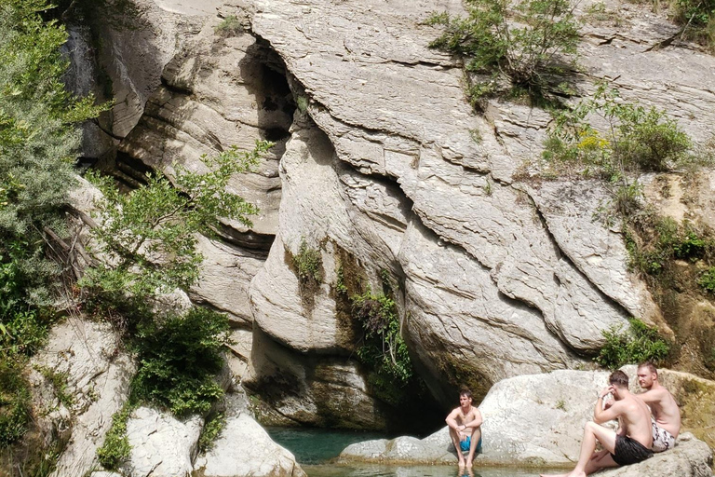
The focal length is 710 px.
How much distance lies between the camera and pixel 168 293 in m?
10.8

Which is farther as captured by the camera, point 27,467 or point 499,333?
point 499,333

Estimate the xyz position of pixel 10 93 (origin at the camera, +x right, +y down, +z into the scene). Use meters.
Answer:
(-4.81, -2.01, 9.84)

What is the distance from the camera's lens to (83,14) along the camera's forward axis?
18594 mm

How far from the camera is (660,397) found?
788 cm

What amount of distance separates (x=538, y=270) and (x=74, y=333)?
22.8ft

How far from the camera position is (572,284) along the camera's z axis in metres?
10.8

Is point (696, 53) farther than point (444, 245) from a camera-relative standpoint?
Yes

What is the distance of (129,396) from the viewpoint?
9.80m

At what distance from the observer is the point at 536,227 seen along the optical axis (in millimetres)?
11531

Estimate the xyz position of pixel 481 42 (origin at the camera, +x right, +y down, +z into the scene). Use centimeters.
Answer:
(248, -390, 1411)

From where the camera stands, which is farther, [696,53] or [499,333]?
[696,53]

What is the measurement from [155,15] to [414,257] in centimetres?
1298

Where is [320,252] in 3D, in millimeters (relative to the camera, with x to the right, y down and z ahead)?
(-723, 284, 13922)

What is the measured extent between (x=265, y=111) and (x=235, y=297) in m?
4.64

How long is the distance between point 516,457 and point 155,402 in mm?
5073

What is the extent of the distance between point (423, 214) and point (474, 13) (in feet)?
15.9

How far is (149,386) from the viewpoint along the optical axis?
9.99m

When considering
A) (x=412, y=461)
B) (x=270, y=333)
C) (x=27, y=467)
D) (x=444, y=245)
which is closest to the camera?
(x=27, y=467)

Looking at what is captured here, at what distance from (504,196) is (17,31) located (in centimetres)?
892

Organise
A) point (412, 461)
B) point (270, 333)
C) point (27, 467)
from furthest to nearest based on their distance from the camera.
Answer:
1. point (270, 333)
2. point (412, 461)
3. point (27, 467)

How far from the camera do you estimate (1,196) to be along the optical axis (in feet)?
27.4

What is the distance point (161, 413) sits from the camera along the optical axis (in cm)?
988
